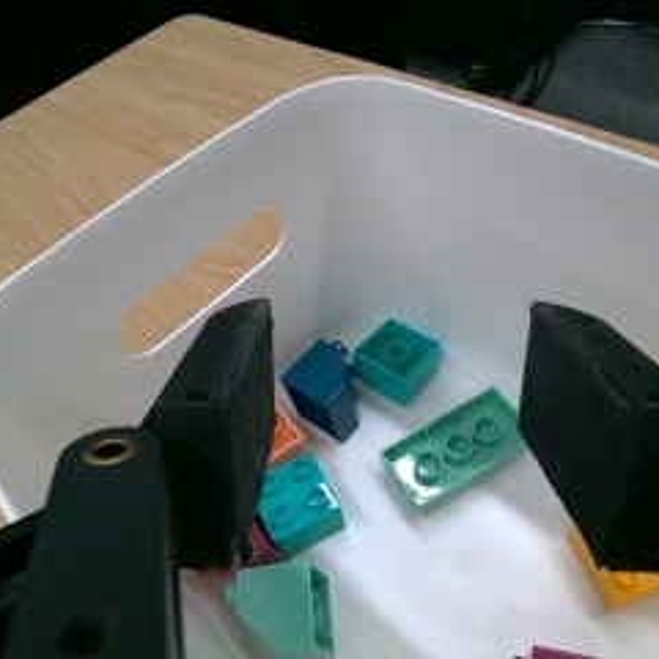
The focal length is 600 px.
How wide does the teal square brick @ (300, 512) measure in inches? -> approximately 1.2 inches
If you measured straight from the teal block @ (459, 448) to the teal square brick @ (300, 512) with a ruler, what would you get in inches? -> approximately 3.0 inches
